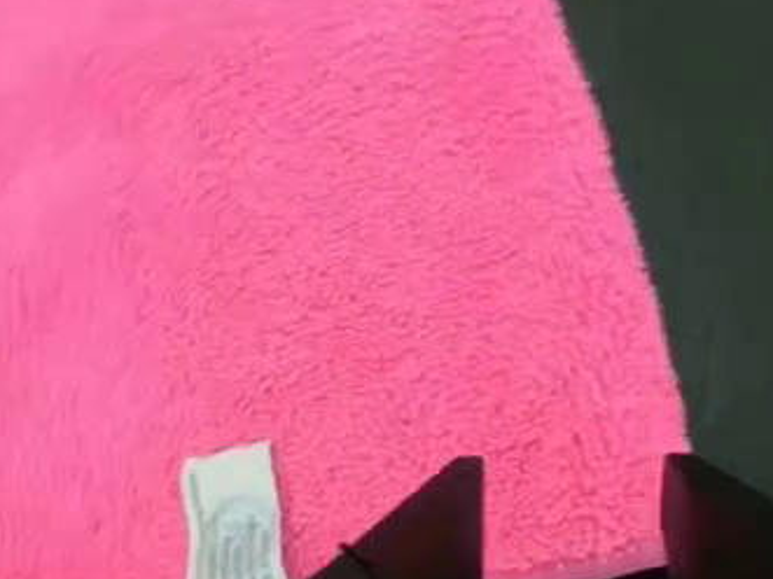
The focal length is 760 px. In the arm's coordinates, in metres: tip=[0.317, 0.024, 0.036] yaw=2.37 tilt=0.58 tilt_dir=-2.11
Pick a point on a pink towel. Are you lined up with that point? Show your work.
Pink towel: pixel (279, 234)
Where the gripper would land: (581, 493)
Error right in the image ≈ -0.063 m
Error up in the image ≈ 0.055 m
Image right, in the arm's axes = (cos(yaw), sin(yaw)) = (cos(2.37), sin(2.37)) = (-0.717, 0.697)
Image up, in the arm's axes = (-sin(yaw), cos(yaw)) = (-0.697, -0.717)
Move = error right × image right + error up × image up = -0.063 × (-0.717, 0.697) + 0.055 × (-0.697, -0.717) = (0.007, -0.083) m
New position = tip + move = (0.317, 0.024) + (0.007, -0.083) = (0.324, -0.059) m
Length of the move = √(0.007² + (-0.083)²) = 0.083 m
Lined up (within 0.02 m)? 0.083 ≥ 0.02, so no
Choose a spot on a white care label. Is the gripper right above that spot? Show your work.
White care label: pixel (232, 512)
Where the gripper would land: (581, 493)
Error right in the image ≈ -0.069 m
Error up in the image ≈ -0.004 m
Image right, in the arm's axes = (cos(yaw), sin(yaw)) = (cos(2.37), sin(2.37)) = (-0.717, 0.697)
Image up, in the arm's axes = (-sin(yaw), cos(yaw)) = (-0.697, -0.717)
Move = error right × image right + error up × image up = -0.069 × (-0.717, 0.697) + (-0.004) × (-0.697, -0.717) = (0.052, -0.045) m
New position = tip + move = (0.317, 0.024) + (0.052, -0.045) = (0.369, -0.021) m
Length of the move = √(0.052² + (-0.045)²) = 0.069 m
Lined up (within 0.02 m)? 0.069 ≥ 0.02, so no
